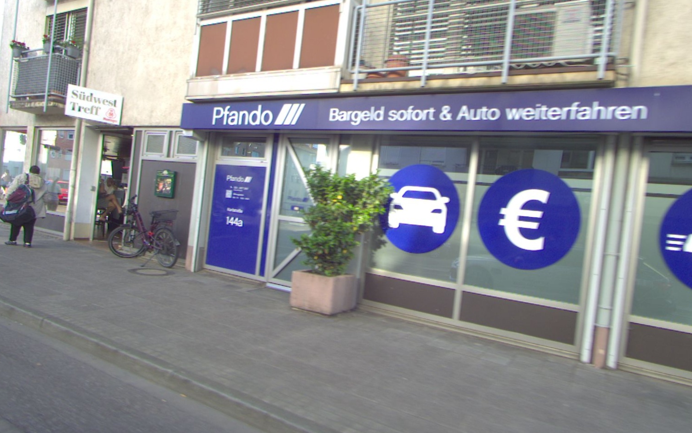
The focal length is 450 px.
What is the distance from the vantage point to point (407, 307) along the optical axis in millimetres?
6299

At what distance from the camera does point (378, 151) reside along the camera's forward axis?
6.66 meters

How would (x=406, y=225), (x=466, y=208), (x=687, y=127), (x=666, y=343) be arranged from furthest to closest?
(x=406, y=225) → (x=466, y=208) → (x=666, y=343) → (x=687, y=127)

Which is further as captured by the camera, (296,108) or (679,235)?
(296,108)

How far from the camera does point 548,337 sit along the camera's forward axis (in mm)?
5393

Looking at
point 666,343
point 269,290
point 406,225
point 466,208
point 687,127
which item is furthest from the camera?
point 269,290

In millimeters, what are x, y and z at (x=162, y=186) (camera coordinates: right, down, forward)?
(-3661, -573, 8970)

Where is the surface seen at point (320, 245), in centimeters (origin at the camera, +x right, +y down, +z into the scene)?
(-34, 37, 599)

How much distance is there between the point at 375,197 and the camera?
6.23 meters

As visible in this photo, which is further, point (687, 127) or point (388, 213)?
point (388, 213)

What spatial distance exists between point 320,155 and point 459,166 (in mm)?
3340

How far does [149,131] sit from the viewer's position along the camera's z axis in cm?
924

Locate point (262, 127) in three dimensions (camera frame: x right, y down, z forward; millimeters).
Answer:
(-1291, -1320, 7041)

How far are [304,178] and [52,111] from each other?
7655 mm

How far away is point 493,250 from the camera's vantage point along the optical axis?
5.80 meters

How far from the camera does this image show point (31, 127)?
37.6ft

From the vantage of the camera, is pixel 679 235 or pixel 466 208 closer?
pixel 679 235

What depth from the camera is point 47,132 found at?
1161 cm

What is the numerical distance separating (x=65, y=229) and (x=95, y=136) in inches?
85.6

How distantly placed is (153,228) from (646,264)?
25.2ft

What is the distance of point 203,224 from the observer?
828cm

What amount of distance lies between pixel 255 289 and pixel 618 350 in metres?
5.02

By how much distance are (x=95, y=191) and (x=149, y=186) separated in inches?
96.9
